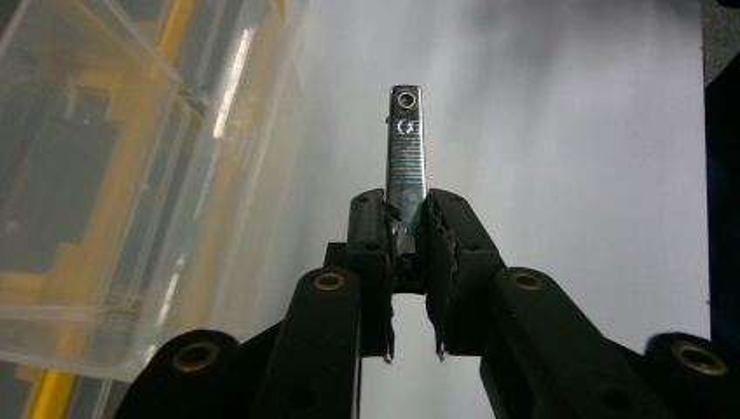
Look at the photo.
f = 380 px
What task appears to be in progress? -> The gripper appears to be grasping or handling a small metallic object.
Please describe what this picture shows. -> The picture shows a black mechanical gripper at a slim, shiny metal object above a pale surface, with a clear plastic container and yellow shapes visible on the left.
In this picture, how far from the camera is the slim shiny metal bar at (405, 157)? Answer in a sentence. -> The depth is 11.6 cm.
Determine the distance from the slim shiny metal bar at (405, 157) to the spot at (360, 58). Tell me briefly. -> Somewhere around 23.7 cm.
For the log: distance between the spot at (6, 196) and the spot at (650, 236)? Tell me briefly. -> Looks like 36.1 cm.
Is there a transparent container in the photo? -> Yes, there is a transparent container on the left side.
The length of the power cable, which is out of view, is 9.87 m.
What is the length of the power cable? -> The power cable is 9.87 m long.
